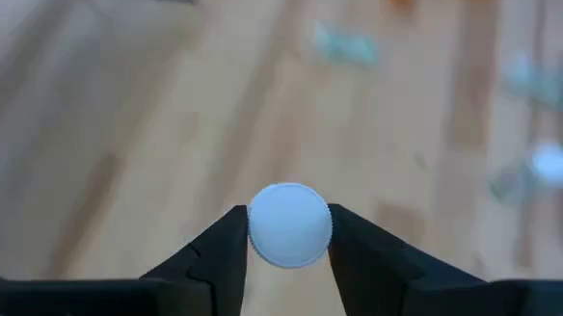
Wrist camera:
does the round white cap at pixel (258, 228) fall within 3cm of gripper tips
Yep
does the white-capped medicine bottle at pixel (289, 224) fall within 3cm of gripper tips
Yep
